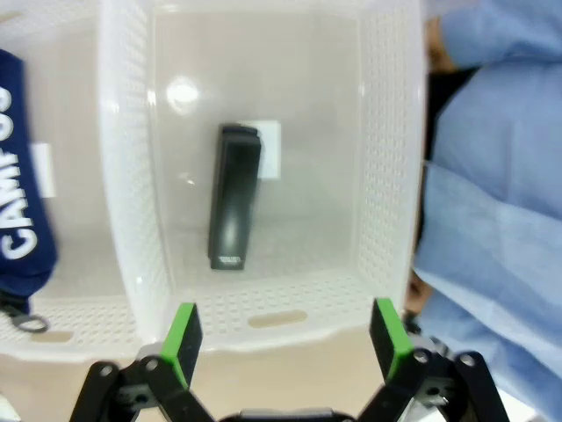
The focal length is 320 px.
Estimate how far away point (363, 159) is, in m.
0.277
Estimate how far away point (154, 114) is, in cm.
23.9
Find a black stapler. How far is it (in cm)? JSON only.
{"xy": [234, 198], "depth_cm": 22.7}
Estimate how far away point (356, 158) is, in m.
0.283
